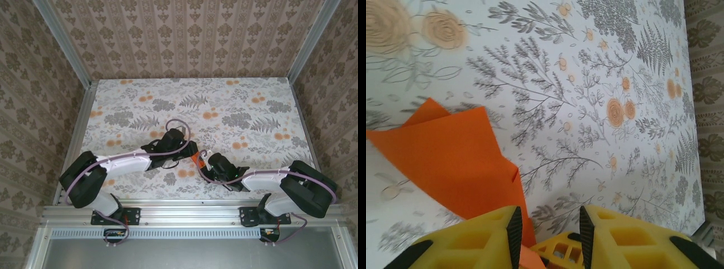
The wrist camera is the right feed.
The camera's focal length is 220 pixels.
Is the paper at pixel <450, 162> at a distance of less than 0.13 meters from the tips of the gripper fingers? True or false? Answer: True
